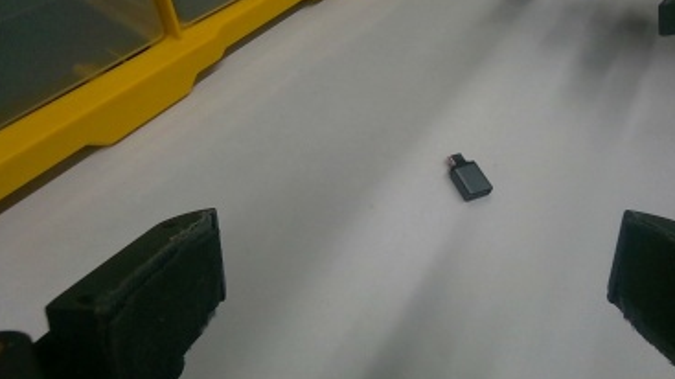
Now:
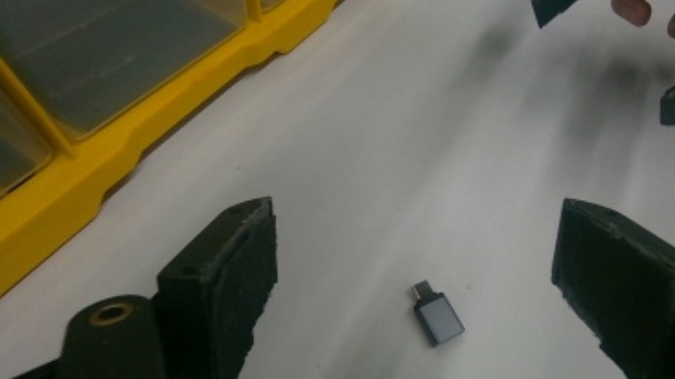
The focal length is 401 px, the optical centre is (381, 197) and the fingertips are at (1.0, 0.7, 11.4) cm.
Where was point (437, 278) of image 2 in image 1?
[469, 152]
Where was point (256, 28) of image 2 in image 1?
out of view
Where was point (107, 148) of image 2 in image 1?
[203, 35]
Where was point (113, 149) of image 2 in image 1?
[207, 37]
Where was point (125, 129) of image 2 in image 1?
[218, 23]
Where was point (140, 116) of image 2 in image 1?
[229, 16]
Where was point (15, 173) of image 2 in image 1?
[132, 46]
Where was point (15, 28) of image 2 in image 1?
out of view
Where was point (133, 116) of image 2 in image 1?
[224, 15]
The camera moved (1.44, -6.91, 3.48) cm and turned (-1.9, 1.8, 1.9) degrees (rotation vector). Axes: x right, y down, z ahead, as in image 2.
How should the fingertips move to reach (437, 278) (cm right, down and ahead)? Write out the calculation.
Match in image 1: (469, 152)
Lens distortion: small
With the camera's turn undone = (469, 152) rotated by (1.9, -1.8, -1.9) degrees = (454, 136)
Shift in y = 136 - 278 = -142 px
Pixels from centre = 136 - 197 = -61 px
Depth = (focal length · move down - pixels from centre · move ahead) / shift = (401 · (-6.91) - (-61) · 3.48) / (-142) = (-2770.91 - (-212.28)) / (-142) = -2558.63 / (-142) = 18.0 cm
Right of the camera = (x - centre x) · depth / focal length = (437 - 381) · 18.0 / 401 = 2.5 cm
Down from the camera = (y - centre y) · depth / focal length = (278 - 197) · 18.0 / 401 = 3.6 cm
From the fingertips = (right, down, depth) - fingertips = (2.5, 3.6, 18.0) - (1.0, 0.7, 11.4) = (1.5, 2.9, 6.6) cm
Between the fingers? no
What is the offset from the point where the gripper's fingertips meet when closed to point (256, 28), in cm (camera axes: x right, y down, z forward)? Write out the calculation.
Match in image 1: out of view, so can't triangulate
Estimated depth ≈ 23.1 cm
Right of the camera = (x - centre x) · depth / focal length = (256 - 381) · 23.1 / 401 = -7.2 cm
Down from the camera = (y - centre y) · depth / focal length = (28 - 197) · 23.1 / 401 = -9.7 cm
From the fingertips = (right, down, depth) - fingertips = (-7.2, -9.7, 23.1) - (1.0, 0.7, 11.4) = (-8.2, -10.4, 11.7) cm
Between the fingers? no
